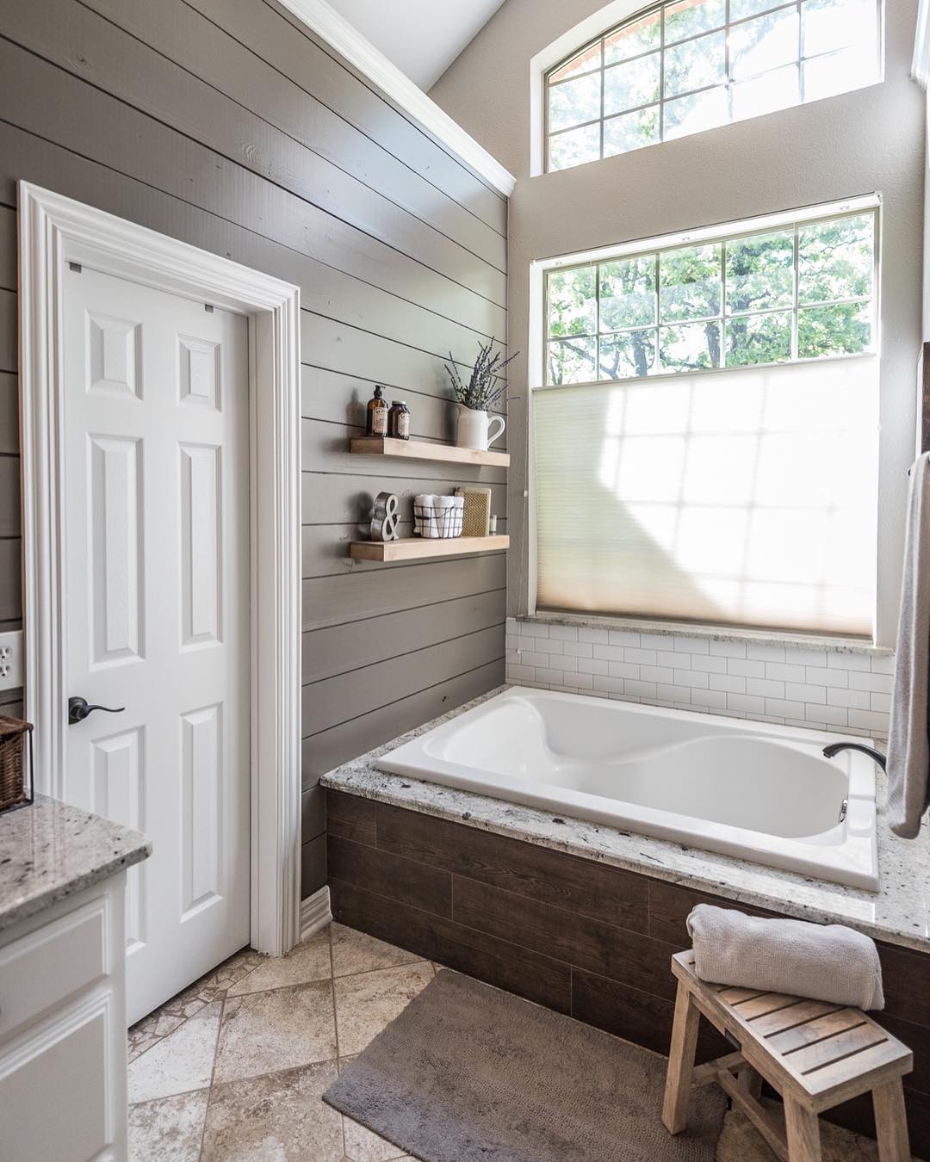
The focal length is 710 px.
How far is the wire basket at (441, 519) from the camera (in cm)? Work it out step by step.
Edges: (413, 516), (463, 516)
Real span ≈ 19.0 cm
Span in the image = 463 − 413 = 50 px
Distance = focal length × real span / span in the image = 710 × 19.0 / 50 = 269.8 cm
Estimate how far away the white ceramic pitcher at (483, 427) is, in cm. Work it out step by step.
Edges: (455, 428), (505, 427)
Real span ≈ 20.5 cm
Span in the image = √((505 − 455)² + (428 − 427)²) = 50 px
Distance = focal length × real span / span in the image = 710 × 20.5 / 50 = 291.1 cm
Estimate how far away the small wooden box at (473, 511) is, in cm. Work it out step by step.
Edges: (473, 486), (473, 538)
Real span ≈ 22.1 cm
Span in the image = 538 − 486 = 52 px
Distance = focal length × real span / span in the image = 710 × 22.1 / 52 = 301.8 cm
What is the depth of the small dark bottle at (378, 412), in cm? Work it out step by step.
Edges: (378, 385), (376, 437)
Real span ≈ 17.6 cm
Span in the image = √((378 − 376)² + (437 − 385)²) = 52 px
Distance = focal length × real span / span in the image = 710 × 17.6 / 52 = 240.3 cm
